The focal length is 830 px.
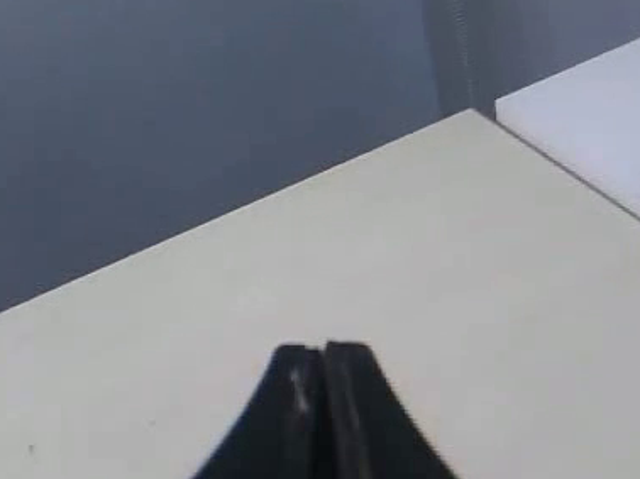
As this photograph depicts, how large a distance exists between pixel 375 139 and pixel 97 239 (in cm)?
36.9

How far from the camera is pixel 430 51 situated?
3.452 ft

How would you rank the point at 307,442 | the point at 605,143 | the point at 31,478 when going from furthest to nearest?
the point at 605,143, the point at 31,478, the point at 307,442

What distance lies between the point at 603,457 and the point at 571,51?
76.2 centimetres

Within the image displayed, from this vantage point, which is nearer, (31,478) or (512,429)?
(512,429)

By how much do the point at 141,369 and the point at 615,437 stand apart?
0.323 metres

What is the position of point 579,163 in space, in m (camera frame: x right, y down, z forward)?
(0.209, -0.061, 0.667)

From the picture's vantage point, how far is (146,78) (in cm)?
90.7

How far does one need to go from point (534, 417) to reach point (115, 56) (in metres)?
0.599

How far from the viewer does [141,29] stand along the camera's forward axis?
880 mm

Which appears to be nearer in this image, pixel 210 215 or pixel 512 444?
pixel 512 444

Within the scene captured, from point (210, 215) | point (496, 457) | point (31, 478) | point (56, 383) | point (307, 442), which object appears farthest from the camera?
point (210, 215)

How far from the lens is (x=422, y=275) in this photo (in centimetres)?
61.2

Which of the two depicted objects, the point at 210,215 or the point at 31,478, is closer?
the point at 31,478

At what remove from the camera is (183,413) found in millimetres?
562

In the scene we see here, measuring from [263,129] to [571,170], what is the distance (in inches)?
16.86

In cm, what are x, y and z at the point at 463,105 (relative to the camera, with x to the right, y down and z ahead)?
(18.8, -17.5, 108.3)

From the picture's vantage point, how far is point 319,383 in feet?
0.337

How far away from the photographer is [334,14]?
967mm

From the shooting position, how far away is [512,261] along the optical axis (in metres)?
0.598

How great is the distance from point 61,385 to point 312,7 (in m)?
0.530

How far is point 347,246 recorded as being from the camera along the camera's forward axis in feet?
2.172

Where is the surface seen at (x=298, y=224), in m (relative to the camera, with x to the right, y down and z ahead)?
(-0.018, -0.013, 0.705)
